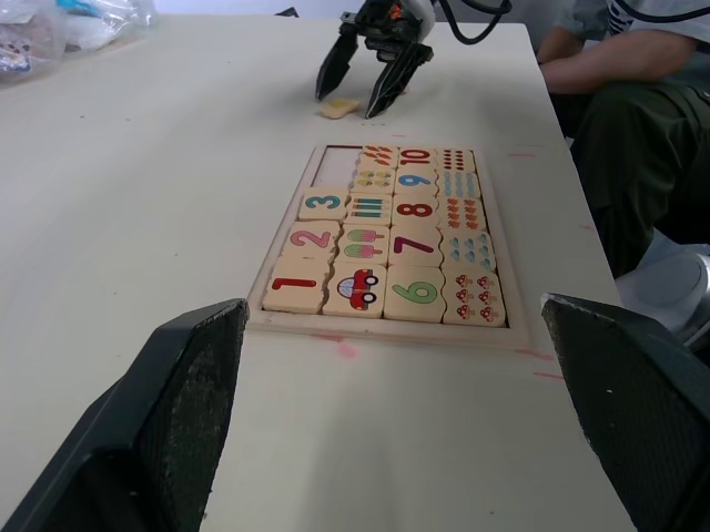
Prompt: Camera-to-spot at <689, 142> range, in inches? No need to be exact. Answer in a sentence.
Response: I'd estimate 29 inches.

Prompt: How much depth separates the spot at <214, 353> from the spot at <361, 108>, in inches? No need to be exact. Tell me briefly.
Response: Around 13 inches, I think.

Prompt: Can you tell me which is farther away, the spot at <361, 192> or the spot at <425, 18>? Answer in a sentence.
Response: The spot at <425, 18> is further.

